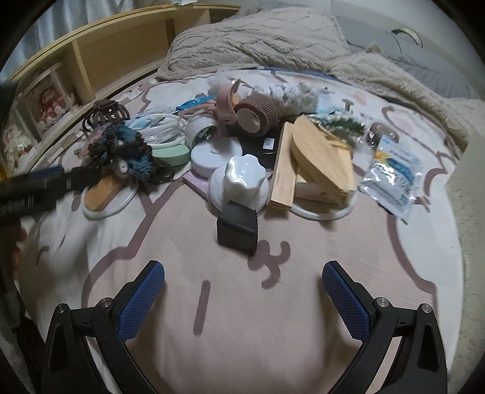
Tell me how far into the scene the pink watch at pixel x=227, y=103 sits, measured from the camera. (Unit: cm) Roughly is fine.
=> Looks like 14 centimeters.
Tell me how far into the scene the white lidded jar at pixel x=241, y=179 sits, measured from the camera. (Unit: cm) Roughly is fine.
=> Looks like 12 centimeters.
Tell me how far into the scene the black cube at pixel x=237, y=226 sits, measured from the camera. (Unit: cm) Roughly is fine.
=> Looks like 12 centimeters.
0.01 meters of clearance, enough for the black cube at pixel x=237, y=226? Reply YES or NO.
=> NO.
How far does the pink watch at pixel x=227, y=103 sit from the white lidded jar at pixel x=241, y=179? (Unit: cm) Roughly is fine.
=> I'd say 7 centimeters.
